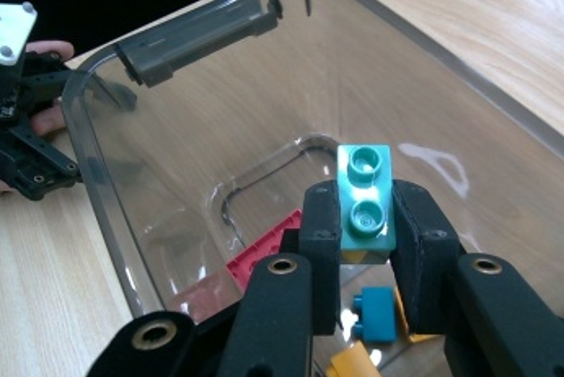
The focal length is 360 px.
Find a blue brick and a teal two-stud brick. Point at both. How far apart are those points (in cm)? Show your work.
Blue brick: pixel (377, 312), depth: about 21.3 cm
Teal two-stud brick: pixel (365, 199), depth: about 9.6 cm
Difference across the image: about 7.3 cm
Depth difference = 21.3 - 9.6 = 11.7 cm
Distance = sqrt(difference across the image^2 + depth difference^2) = sqrt(7.3^2 + 11.7^2) = 13.8 cm
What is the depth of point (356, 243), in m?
0.095
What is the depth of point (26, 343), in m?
0.238
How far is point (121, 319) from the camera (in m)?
0.242
